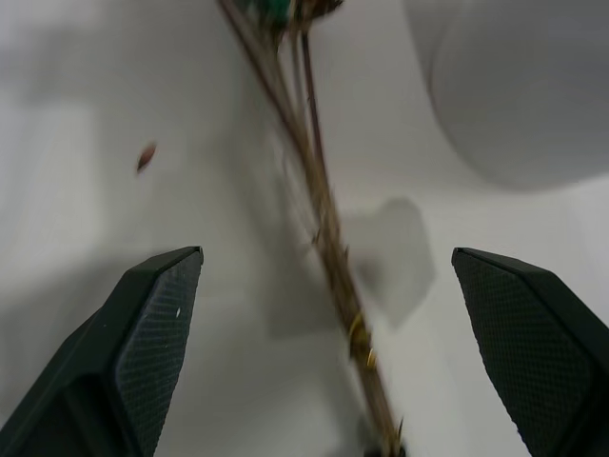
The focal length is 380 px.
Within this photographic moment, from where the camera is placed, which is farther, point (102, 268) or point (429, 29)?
point (429, 29)

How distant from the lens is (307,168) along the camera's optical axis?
0.125 meters

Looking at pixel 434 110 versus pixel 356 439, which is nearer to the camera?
pixel 356 439

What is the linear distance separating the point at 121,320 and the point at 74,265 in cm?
5.9

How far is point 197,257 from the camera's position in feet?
0.313

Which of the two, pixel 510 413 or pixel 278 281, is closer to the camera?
pixel 510 413

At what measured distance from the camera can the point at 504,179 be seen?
13.9 centimetres

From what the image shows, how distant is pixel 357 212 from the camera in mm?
125

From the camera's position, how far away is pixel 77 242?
0.365ft

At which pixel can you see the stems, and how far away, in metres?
[324,220], 0.122 metres

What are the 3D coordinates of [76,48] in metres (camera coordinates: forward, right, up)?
(0.121, -0.075, 0.060)

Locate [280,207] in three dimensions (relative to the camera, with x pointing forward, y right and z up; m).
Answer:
(0.121, -0.008, 0.007)

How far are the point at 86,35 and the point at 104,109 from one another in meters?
0.027

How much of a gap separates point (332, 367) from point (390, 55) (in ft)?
0.374

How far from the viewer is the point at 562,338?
63 mm

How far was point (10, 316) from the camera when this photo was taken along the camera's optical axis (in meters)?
0.104

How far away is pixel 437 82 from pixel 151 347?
0.134 metres

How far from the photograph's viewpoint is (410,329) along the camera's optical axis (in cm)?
11.7
